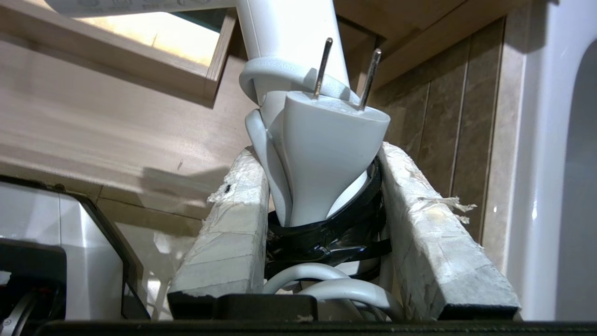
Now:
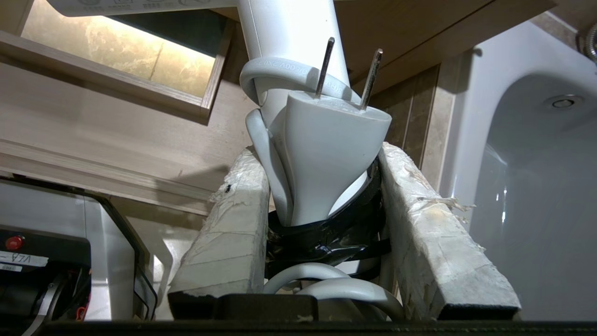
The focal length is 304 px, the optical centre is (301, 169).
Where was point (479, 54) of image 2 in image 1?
[556, 2]
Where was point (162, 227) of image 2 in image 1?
[157, 235]
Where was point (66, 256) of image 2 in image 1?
[35, 270]
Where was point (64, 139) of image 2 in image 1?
[36, 122]
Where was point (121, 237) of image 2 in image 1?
[107, 246]
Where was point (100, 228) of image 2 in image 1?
[78, 234]
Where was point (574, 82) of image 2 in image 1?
out of view
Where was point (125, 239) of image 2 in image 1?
[111, 248]
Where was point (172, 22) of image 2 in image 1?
out of view
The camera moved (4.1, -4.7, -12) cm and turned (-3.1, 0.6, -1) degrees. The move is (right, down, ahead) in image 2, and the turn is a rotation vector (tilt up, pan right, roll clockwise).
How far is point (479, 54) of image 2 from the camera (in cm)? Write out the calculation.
Match in image 1: (556, 2)
Lens distortion: small
Without the rotation = (556, 2) rotated by (3.1, -0.6, 1) degrees = (562, -14)
Disparity in x = 562 - 479 = 83 px
Pixels from centre = 562 - 301 = 261 px
Depth = (focal length · move right - pixels from centre · move ahead) / disparity = (304 · 4.1 - 261 · (-12)) / 83 = (1246.4 - (-3132)) / 83 = 4378.4 / 83 = 52.8 cm
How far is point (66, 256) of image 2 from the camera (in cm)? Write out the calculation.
Match in image 1: (35, 270)
Lens distortion: small
Without the rotation = (35, 270) rotated by (3.1, -0.6, 1) degrees = (32, 248)
Disparity in x = 32 - 66 = -34 px
Pixels from centre = 32 - 301 = -269 px
Depth = (focal length · move right - pixels from centre · move ahead) / disparity = (304 · 4.1 - (-269) · (-12)) / (-34) = (1246.4 - 3228) / (-34) = -1981.6 / (-34) = 58.3 cm
